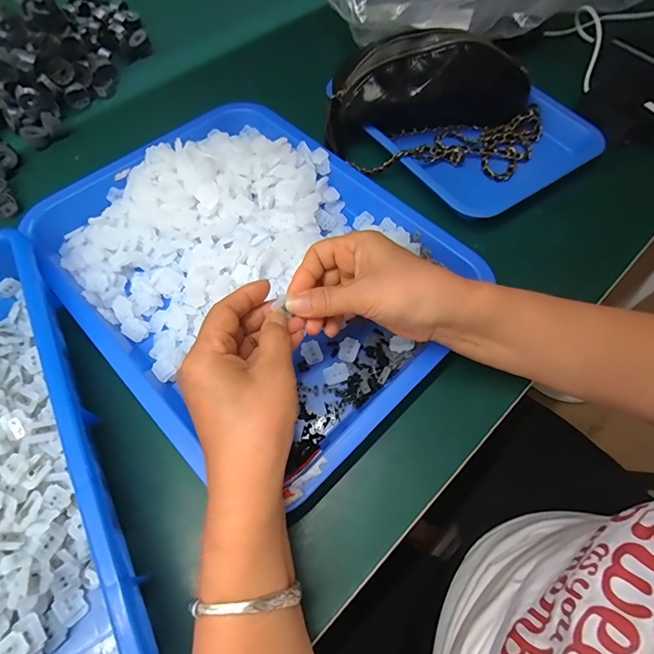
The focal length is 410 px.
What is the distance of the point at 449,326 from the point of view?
0.937 ft

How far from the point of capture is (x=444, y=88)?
47.0 centimetres

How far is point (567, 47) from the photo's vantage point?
2.081 ft

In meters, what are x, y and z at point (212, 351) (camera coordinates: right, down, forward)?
(-0.067, 0.014, 0.239)

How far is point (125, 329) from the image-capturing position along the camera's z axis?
0.367 metres

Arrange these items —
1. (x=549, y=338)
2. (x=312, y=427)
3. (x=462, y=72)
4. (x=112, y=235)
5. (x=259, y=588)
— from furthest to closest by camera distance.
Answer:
1. (x=462, y=72)
2. (x=112, y=235)
3. (x=312, y=427)
4. (x=549, y=338)
5. (x=259, y=588)

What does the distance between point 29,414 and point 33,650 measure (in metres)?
0.150

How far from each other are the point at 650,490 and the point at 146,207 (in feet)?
2.389

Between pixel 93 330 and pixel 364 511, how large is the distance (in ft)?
0.877

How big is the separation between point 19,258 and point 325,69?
0.533 metres

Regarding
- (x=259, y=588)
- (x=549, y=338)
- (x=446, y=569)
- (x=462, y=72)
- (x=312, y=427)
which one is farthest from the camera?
(x=446, y=569)

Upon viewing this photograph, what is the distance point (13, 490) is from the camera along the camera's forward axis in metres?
0.282

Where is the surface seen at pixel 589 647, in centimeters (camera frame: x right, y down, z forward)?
(14.8, 18.1, 23.0)

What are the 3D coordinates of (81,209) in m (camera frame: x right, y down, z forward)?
(-0.258, -0.124, 0.430)

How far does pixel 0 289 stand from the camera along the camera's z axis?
384mm

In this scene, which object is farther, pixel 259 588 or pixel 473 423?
pixel 473 423

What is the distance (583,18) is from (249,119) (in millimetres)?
502

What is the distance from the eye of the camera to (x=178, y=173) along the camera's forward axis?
410 mm

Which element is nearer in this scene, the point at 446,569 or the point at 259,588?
the point at 259,588

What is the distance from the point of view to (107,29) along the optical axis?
1.926ft

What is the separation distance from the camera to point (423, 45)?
0.451 meters

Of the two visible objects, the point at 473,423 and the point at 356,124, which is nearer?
the point at 473,423

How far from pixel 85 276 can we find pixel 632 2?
1001 mm
